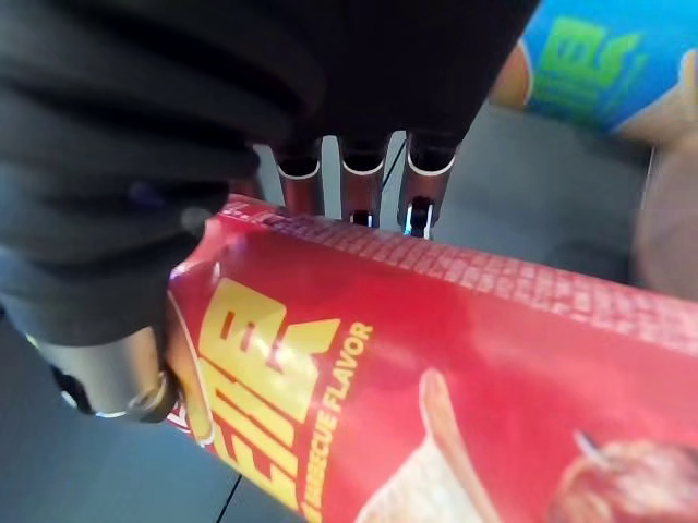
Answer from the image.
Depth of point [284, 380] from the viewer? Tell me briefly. From the lens, point [284, 380] is about 8.0 cm away.
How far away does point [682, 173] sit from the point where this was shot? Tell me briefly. Along the camera's viewing axis, point [682, 173] is 23.3 cm out.
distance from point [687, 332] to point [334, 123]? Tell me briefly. Going straight from point [687, 332] to point [334, 123] covers 8.4 cm.
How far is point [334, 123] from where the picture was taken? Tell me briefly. Relative to the camera, point [334, 123] sits at a depth of 7.7 cm.
